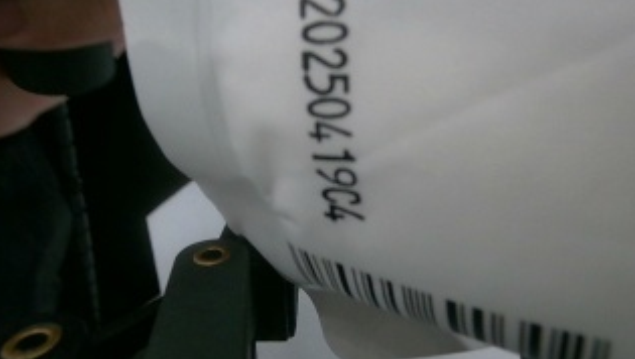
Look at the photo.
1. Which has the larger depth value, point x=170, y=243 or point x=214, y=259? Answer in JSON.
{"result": "point x=170, y=243"}
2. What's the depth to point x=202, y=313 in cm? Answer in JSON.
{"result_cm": 7.1}
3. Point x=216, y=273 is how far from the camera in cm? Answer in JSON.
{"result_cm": 8.1}
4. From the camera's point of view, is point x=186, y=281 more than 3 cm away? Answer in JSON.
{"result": true}
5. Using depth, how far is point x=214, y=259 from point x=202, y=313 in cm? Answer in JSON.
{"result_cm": 1.5}
